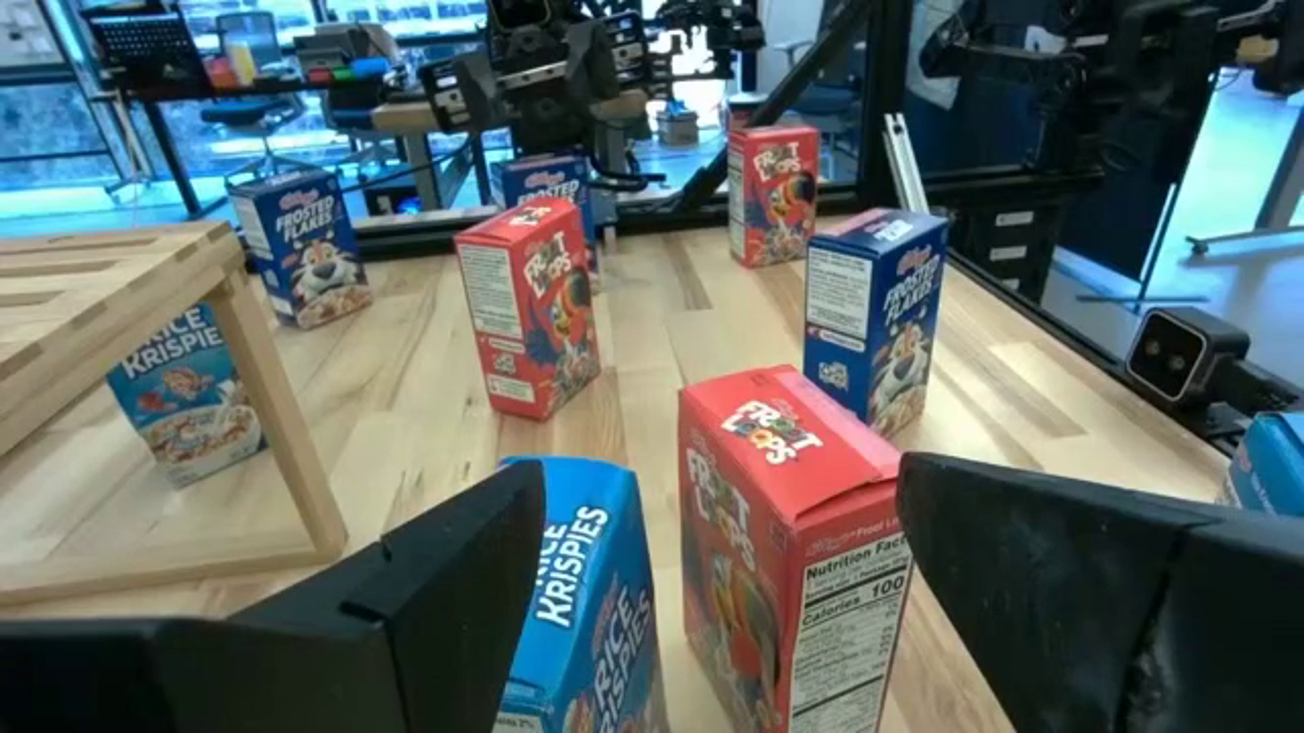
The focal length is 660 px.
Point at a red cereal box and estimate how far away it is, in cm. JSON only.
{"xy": [771, 151], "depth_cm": 60.5}
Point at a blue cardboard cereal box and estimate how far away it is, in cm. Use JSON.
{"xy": [292, 212], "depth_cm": 56.0}
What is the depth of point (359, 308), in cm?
62.7
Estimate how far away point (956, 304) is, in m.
0.560
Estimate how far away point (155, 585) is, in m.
0.329
